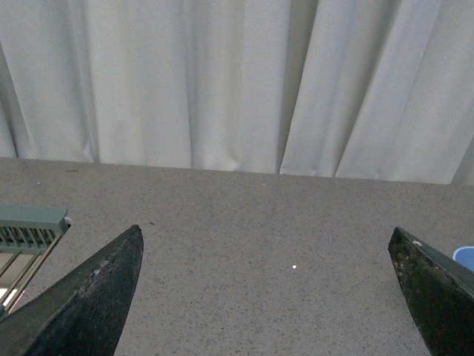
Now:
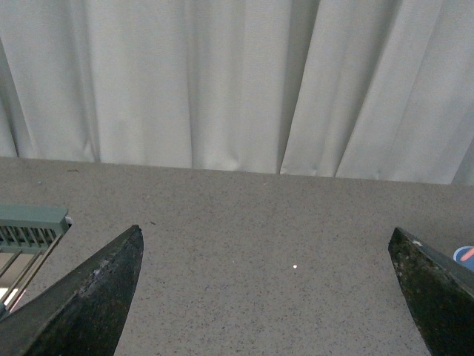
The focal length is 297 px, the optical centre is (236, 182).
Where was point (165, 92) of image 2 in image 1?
[164, 92]
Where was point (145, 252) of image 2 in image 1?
[145, 252]
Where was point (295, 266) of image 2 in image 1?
[294, 266]
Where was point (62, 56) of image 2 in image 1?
[61, 57]
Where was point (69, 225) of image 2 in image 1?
[69, 225]
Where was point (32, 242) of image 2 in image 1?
[32, 242]
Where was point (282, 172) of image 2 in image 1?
[282, 172]
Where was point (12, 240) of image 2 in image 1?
[12, 241]
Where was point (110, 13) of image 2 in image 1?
[109, 13]
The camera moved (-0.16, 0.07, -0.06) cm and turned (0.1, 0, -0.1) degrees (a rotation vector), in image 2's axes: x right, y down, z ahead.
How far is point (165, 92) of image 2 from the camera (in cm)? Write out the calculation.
Same point in image 1: (164, 92)
Lens distortion: small
With the camera's turn undone = (164, 92) rotated by (-0.1, 0, 0.1) degrees = (164, 92)
Disparity in x = 164 - 165 = -1 px, too small to triangulate
Estimated depth ≈ 56.5 cm
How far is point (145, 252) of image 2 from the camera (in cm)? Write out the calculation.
Same point in image 1: (145, 252)
Lens distortion: small
With the camera's turn undone = (145, 252) rotated by (-0.1, 0, 0.1) degrees = (145, 252)
Disparity in x = 145 - 145 = 0 px, too small to triangulate
Estimated depth ≈ 45.0 cm
